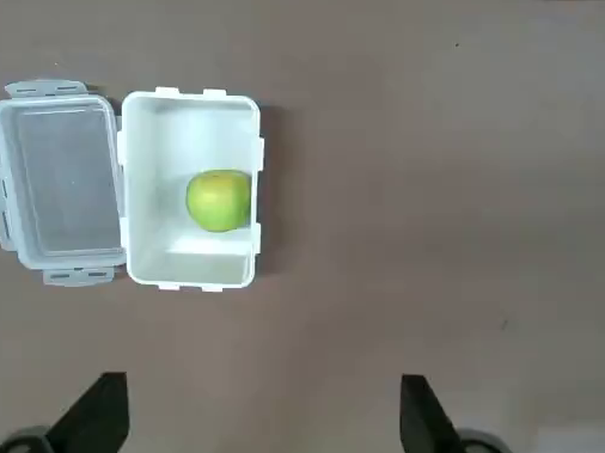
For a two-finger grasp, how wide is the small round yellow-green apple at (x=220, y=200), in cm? Approximately 7.4 centimeters
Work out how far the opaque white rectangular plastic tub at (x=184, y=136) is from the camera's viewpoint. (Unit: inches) Approximately 23.9 inches
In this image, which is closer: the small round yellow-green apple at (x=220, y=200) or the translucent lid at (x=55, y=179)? The small round yellow-green apple
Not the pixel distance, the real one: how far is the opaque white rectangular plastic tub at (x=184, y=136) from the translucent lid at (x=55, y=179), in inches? Approximately 7.3 inches
